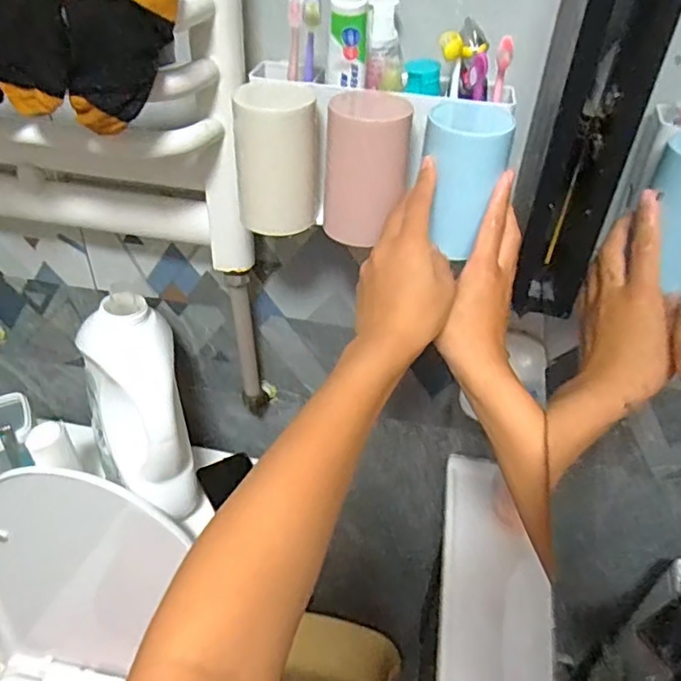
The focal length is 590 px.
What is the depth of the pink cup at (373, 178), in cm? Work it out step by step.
Endpoints: (372, 90), (358, 248)
Real size ≈ 13.3 cm
Size in pixels = √((372 − 358)² + (248 − 90)²) = 159 px
Distance = focal length × real size / size in pixels = 590 × 13.3 / 159 = 49.4 cm
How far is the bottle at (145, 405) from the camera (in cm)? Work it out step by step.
Endpoints: (130, 292), (170, 516)
Real size ≈ 26.3 cm
Size in pixels = √((170 − 130)² + (516 − 292)²) = 228 px
Distance = focal length × real size / size in pixels = 590 × 26.3 / 228 = 68.1 cm
